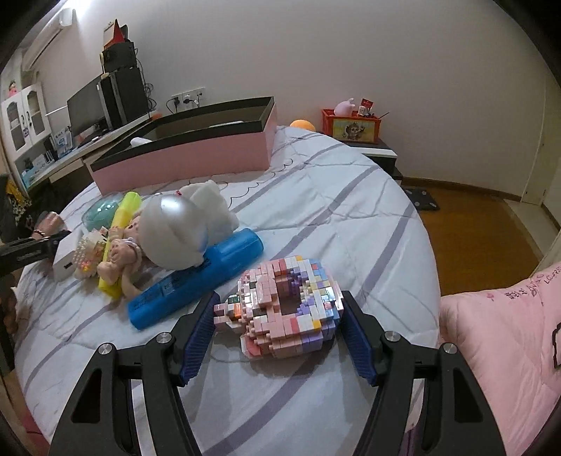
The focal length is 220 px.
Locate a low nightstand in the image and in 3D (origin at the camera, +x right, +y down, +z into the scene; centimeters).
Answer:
(375, 149), at (54.7, -49.7, 102.2)

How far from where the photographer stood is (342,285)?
119mm

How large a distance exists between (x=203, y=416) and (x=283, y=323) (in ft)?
0.204

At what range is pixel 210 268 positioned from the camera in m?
0.125

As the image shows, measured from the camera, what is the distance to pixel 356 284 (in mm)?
118

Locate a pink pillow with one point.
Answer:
(508, 336)

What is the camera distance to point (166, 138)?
210 mm

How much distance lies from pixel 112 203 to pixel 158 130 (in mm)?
310

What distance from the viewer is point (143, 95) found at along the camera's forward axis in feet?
3.172

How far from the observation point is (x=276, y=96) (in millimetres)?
1118

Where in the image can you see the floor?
(473, 228)

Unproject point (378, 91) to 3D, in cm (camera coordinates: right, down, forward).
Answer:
(65.6, -95.4, 102.3)

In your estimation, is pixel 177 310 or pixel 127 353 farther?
pixel 177 310

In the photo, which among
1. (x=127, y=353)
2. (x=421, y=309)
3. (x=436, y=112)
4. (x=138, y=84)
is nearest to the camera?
(x=127, y=353)

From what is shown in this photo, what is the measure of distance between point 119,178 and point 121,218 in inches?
5.57

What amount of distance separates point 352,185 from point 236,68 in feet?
4.244

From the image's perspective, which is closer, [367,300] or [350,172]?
[367,300]

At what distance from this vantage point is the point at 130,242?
12.0 cm

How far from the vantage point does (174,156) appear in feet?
0.739

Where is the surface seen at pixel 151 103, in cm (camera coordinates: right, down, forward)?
(-85.7, -94.3, 108.3)
